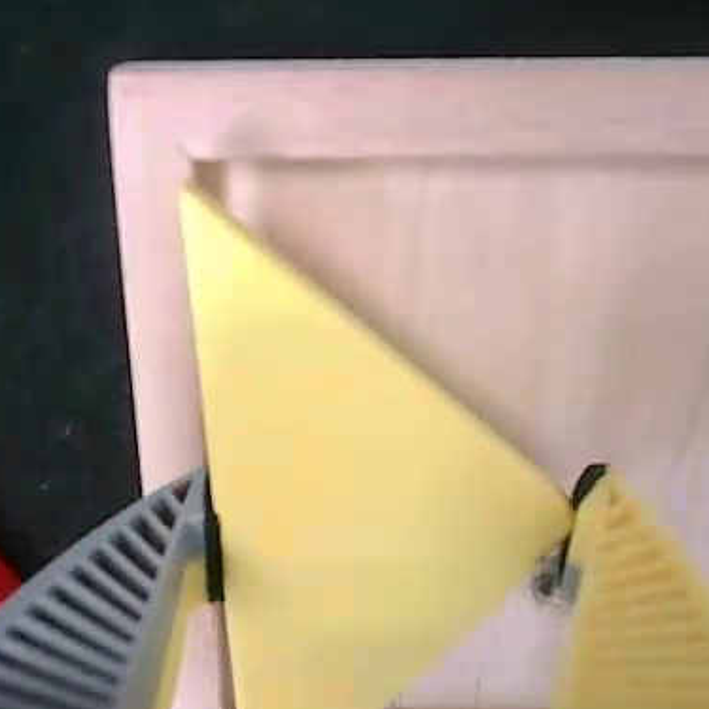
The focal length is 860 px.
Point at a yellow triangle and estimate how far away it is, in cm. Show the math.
Pixel: (382, 520)
Edges: (217, 508), (542, 472)
Apparent span = √((542 − 217)² + (508 − 472)²) = 327 px
Physical span ≈ 4.3 cm
Distance from the camera = focal length × physical span / apparent span = 860 × 4.3 / 327 = 11.3 cm
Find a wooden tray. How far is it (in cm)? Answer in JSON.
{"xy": [636, 256], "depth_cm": 11.2}
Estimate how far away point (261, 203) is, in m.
0.110
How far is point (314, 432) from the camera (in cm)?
10.9
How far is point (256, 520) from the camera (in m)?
0.115
